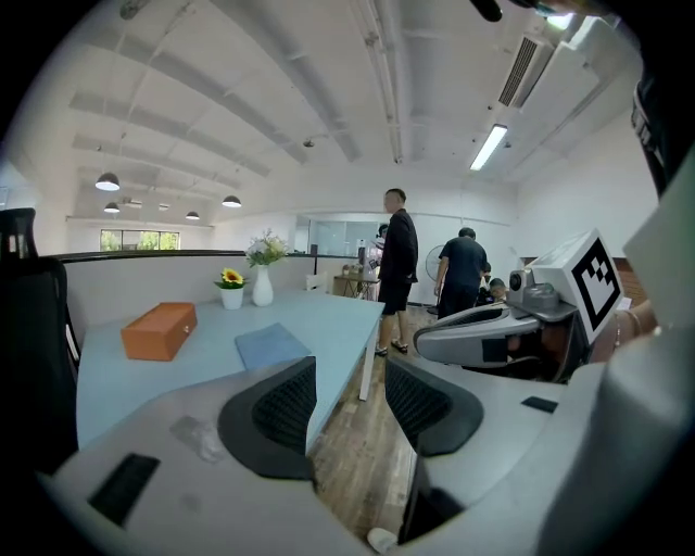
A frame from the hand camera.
**Depth-wise, which is further back, point <384, 184> or point <319, 258>?**
Point <384, 184>

**distance from point <247, 220> to point <416, 212>? In centimeters, please. Round it.**
522 cm

**Depth estimate for point <441, 190>, please. In centimeters, please. Round it.**
319 cm

**Give me the range from the camera to point <320, 197>. In centimeters, please. Round it.**
405 cm

